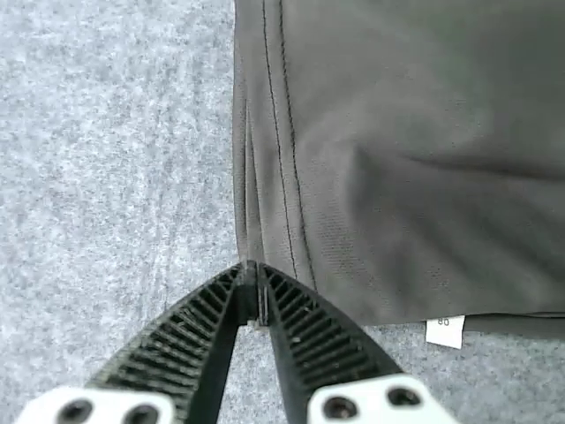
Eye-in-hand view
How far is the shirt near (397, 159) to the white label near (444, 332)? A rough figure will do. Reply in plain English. Straight-line distance, the shirt to the white label: 8 cm.
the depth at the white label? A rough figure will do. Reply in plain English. The white label sits 17 cm from the camera.
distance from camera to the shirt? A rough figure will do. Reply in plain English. The shirt lies at roughly 15 cm from the camera.
